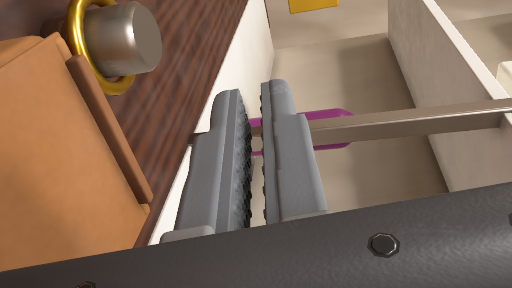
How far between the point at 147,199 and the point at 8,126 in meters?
0.10

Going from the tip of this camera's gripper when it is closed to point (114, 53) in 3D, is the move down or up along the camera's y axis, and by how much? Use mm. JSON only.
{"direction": "up", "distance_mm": 64}

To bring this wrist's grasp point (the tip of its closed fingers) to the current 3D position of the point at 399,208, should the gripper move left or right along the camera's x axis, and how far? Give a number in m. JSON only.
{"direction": "right", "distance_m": 0.024}

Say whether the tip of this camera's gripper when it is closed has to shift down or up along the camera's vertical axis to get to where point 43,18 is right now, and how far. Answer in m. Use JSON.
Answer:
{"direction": "up", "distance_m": 0.100}

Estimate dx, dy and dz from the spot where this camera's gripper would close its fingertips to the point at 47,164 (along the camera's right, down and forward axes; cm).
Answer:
(-9.4, 2.4, 2.0)

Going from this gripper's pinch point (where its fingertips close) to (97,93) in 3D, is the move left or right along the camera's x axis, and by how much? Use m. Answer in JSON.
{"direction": "left", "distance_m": 0.083}

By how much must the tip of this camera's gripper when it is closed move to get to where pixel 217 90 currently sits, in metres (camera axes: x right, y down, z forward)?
(-0.083, -0.100, 0.668)

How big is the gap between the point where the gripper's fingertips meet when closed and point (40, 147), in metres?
0.10

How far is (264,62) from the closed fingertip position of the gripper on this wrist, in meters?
1.29

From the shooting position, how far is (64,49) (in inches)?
7.41

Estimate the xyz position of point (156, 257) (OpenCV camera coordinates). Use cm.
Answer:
(-1.8, 2.0, 6.7)

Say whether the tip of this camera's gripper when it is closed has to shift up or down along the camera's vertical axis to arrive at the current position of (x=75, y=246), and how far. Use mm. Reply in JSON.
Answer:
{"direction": "down", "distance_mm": 64}

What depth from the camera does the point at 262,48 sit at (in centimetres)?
139.6

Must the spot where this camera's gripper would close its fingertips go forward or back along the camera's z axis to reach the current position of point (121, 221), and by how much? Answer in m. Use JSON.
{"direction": "forward", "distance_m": 0.071}

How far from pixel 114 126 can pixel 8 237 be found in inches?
3.16

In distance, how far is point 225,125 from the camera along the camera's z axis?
0.409 ft

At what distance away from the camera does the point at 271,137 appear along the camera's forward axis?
11.3 cm

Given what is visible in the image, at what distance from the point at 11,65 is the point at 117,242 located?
109 millimetres

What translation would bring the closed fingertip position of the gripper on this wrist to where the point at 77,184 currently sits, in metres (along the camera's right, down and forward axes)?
(-0.089, 0.035, 0.038)

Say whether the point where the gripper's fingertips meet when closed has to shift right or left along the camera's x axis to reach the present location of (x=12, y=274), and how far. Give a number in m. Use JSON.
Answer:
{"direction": "left", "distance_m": 0.046}
